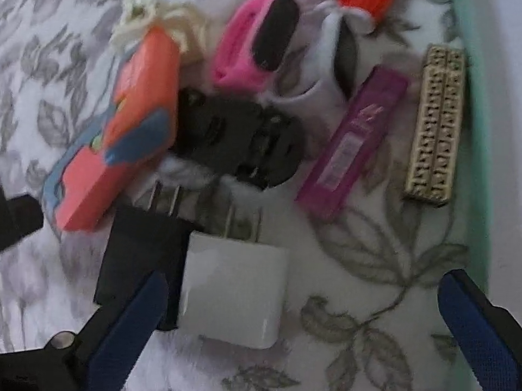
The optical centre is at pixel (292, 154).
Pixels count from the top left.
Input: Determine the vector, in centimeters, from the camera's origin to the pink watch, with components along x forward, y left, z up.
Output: [13.2, 1.8, 5.6]
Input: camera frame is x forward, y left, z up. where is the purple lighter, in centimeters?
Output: [14.4, -1.4, -0.3]
